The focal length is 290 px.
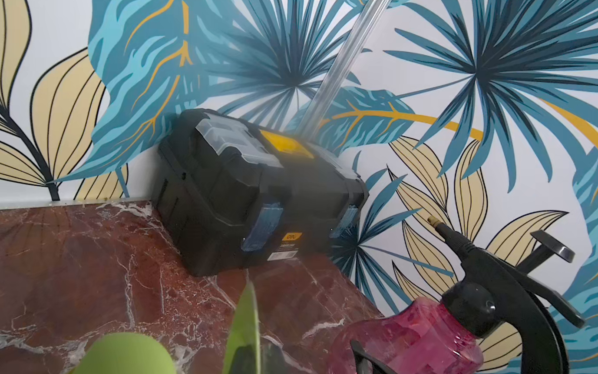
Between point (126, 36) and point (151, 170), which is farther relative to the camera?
point (151, 170)

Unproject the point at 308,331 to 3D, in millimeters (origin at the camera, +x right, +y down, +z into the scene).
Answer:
(12, 217, 473)

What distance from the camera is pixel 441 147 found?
0.648m

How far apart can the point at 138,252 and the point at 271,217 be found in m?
0.197

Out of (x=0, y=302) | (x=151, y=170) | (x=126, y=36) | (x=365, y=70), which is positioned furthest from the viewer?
(x=365, y=70)

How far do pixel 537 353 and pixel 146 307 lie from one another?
39.4 centimetres

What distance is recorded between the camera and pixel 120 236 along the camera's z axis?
0.391 m

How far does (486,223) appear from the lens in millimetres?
612

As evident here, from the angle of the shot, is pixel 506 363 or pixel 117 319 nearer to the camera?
pixel 117 319

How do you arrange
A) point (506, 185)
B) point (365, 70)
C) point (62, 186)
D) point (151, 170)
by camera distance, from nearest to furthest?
point (62, 186) → point (151, 170) → point (506, 185) → point (365, 70)

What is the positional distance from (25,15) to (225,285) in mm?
396

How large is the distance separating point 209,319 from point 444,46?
0.654 metres

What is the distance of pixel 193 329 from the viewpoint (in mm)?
350

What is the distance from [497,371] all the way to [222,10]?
781 mm

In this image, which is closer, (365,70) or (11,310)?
(11,310)

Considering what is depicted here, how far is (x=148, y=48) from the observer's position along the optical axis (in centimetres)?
38.5

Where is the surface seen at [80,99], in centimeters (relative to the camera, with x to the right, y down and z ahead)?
(-29.0, -10.8, 35.0)

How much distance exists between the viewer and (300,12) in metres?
0.571

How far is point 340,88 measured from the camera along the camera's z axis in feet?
2.500

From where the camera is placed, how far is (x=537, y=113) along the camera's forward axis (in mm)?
576

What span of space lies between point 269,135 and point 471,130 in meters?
0.393

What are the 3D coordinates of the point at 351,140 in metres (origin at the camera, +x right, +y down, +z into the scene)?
(0.123, -0.106, 0.747)

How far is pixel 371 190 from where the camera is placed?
72.2 centimetres
